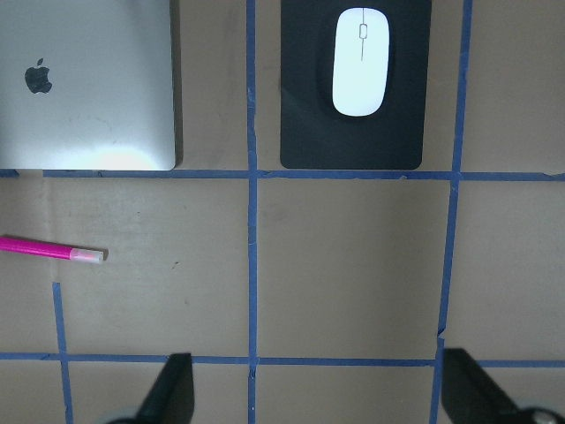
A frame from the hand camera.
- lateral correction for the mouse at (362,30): right
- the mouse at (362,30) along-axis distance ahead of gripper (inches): 11.9
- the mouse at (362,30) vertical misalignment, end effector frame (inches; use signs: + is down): -8.6
